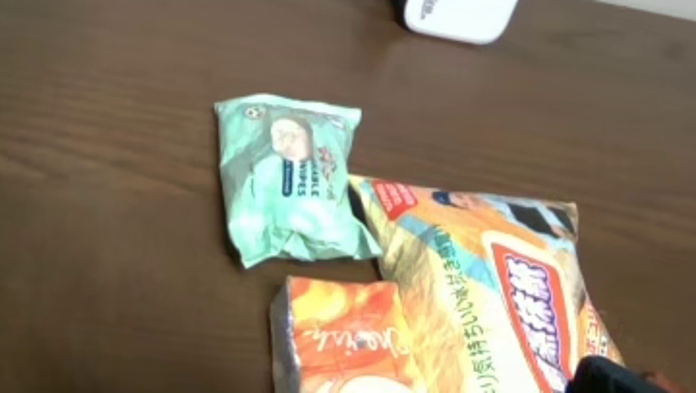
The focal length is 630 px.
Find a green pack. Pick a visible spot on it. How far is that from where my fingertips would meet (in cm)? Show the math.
Where the fingertips would meet: at (253, 392), depth ~ 9.5 cm
Green pack: at (287, 138), depth ~ 31.7 cm
Forward = object depth - fingertip depth = 31.7 - 9.5 = 22.2 cm
Right of the fingertips ~ 1.5 cm
Down from the fingertips ~ -5.0 cm
Straight-line distance = sqrt(forward**2 + right**2 + down**2) = sqrt(22.2**2 + 1.5**2 + (-5.0)**2) = 22.8 cm
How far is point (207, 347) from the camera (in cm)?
26.0
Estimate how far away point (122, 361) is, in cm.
24.7
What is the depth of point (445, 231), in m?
0.272
